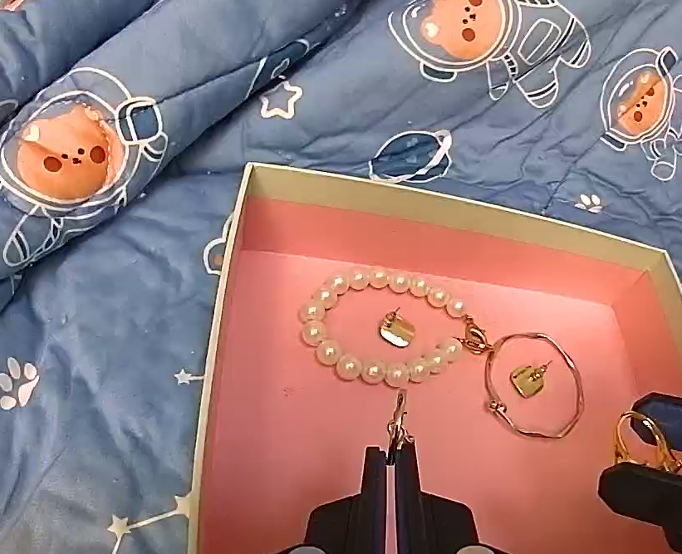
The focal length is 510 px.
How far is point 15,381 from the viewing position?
153 millimetres

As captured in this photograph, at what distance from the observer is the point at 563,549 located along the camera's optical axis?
0.538 ft

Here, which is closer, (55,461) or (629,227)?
(55,461)

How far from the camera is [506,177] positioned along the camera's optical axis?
0.288 metres

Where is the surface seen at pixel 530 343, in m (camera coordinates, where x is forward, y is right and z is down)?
(0.220, 0.086, 0.030)

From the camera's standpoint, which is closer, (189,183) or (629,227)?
(189,183)

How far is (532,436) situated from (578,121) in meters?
0.199

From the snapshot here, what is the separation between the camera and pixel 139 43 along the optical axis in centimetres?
18.3

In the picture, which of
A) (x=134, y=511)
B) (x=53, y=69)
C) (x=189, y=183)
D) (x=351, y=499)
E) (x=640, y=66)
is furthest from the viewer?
(x=640, y=66)

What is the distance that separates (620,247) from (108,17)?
10.27 inches

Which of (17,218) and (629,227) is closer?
(17,218)

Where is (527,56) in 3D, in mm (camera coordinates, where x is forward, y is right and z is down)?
(243, 97, -121)

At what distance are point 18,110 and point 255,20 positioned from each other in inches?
4.20

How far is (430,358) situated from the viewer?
0.655ft

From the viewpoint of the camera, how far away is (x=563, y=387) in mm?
209

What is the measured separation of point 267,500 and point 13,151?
6.32 inches

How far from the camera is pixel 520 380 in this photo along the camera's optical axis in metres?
0.206

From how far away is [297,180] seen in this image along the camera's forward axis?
0.188 m

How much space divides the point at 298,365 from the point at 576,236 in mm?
131

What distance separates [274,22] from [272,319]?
0.427 feet

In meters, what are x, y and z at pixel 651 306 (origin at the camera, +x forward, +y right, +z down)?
(0.216, 0.151, 0.011)

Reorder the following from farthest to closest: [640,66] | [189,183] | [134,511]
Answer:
[640,66], [189,183], [134,511]

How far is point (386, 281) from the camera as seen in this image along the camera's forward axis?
0.218m
